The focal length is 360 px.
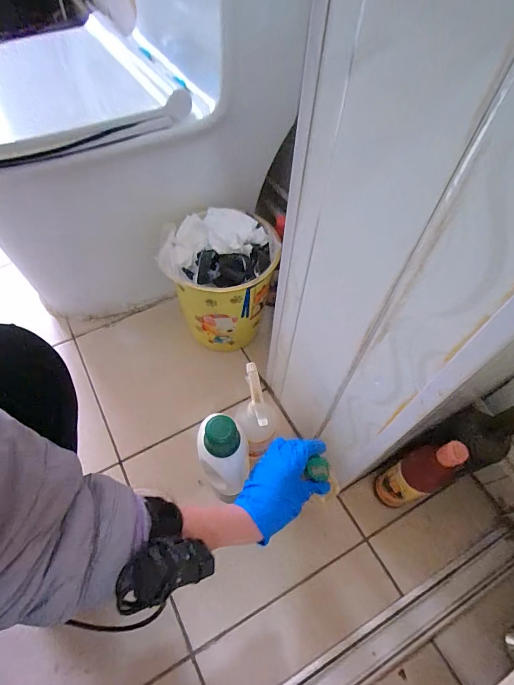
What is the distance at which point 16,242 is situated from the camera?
28.17 inches

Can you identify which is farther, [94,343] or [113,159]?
[94,343]

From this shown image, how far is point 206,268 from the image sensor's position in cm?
67.3

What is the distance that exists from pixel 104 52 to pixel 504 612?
1.179 meters

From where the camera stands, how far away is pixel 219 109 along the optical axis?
0.621 meters

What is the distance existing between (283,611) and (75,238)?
779 millimetres

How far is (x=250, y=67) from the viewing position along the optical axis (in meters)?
0.534

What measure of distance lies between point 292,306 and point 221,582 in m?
0.477

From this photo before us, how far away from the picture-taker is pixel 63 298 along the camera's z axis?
0.866 meters

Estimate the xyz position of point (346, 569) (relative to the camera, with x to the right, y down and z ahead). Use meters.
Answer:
(0.152, 0.392, 0.621)

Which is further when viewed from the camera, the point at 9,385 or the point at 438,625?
the point at 438,625

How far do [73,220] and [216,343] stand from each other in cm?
37.4

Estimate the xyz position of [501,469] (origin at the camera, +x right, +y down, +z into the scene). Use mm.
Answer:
(431, 228, 668)

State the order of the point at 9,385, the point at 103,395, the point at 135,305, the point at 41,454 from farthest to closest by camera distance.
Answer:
the point at 135,305 > the point at 103,395 > the point at 9,385 > the point at 41,454

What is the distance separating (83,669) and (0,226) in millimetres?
772

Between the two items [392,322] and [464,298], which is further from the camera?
[392,322]

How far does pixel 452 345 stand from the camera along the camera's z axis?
295 mm

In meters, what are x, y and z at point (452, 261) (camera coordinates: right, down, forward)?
(0.134, -0.055, 0.264)

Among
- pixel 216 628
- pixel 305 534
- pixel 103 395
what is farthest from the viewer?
pixel 103 395

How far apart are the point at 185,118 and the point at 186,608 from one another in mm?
802

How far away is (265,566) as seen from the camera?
0.618 metres

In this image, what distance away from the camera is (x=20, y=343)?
297 millimetres

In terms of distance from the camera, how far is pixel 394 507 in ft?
2.174
